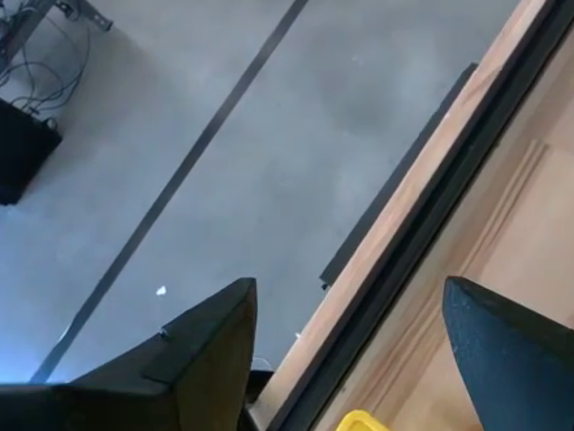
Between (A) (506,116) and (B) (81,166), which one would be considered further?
(B) (81,166)

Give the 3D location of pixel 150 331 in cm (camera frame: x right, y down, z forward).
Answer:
(-50.6, 43.2, 159.9)

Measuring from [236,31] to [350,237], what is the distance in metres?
1.671

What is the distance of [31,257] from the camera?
2155 mm

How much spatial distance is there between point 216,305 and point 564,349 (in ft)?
0.210

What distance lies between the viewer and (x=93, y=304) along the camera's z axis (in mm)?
1809

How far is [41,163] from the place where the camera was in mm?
2474

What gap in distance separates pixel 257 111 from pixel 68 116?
1369 millimetres

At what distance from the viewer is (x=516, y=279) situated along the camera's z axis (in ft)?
0.787

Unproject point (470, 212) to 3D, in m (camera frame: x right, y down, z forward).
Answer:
(0.121, -0.002, 0.269)

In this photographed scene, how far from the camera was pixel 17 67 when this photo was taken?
3.051 m

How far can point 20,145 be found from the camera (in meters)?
2.404

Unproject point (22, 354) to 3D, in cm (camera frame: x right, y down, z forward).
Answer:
(-115.5, 61.2, 190.9)

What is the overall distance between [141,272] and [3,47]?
6.296 feet

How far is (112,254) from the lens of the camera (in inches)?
73.65

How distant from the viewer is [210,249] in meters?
1.609

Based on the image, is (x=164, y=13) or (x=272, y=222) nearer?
(x=272, y=222)

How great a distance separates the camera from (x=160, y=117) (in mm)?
2092

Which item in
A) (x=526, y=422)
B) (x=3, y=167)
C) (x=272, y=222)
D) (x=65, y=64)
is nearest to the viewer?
(x=526, y=422)

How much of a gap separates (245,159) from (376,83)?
1.900 ft

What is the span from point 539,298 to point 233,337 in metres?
0.215

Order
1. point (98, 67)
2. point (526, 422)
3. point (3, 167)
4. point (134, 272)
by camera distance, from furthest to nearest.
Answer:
point (98, 67) → point (3, 167) → point (134, 272) → point (526, 422)

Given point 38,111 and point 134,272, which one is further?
point 38,111
